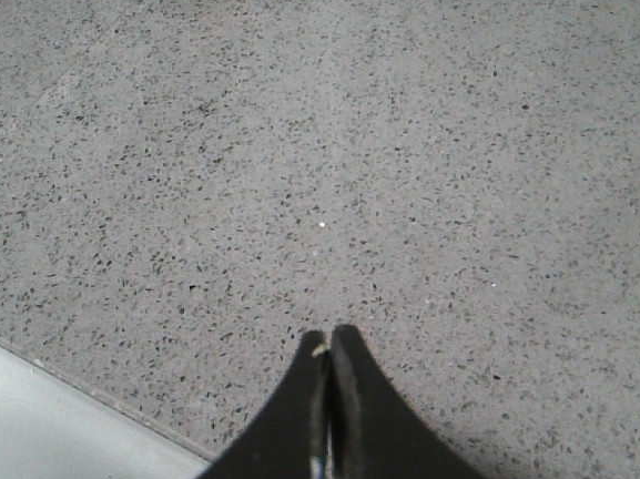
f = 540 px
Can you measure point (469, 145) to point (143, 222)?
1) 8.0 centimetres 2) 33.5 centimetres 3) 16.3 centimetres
3

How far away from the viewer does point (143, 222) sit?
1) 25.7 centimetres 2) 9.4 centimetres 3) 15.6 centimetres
1

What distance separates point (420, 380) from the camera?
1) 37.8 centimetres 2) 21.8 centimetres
2

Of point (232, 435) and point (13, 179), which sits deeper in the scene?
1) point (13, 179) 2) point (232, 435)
1

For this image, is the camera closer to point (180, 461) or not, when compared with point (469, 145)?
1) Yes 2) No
1

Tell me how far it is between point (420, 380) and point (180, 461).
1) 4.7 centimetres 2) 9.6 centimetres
2

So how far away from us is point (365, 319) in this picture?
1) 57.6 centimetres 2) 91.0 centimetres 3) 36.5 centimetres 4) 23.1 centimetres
4

